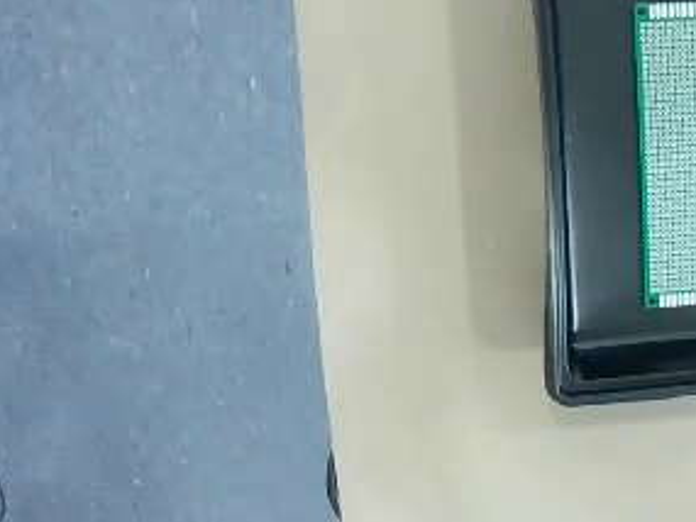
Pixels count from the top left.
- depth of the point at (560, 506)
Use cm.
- 36.3 centimetres.
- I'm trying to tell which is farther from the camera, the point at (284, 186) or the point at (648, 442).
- The point at (284, 186).
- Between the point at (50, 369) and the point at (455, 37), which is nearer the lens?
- The point at (455, 37).
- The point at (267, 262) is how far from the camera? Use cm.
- 128.0 centimetres.
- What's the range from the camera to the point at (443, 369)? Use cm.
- 35.2 centimetres.
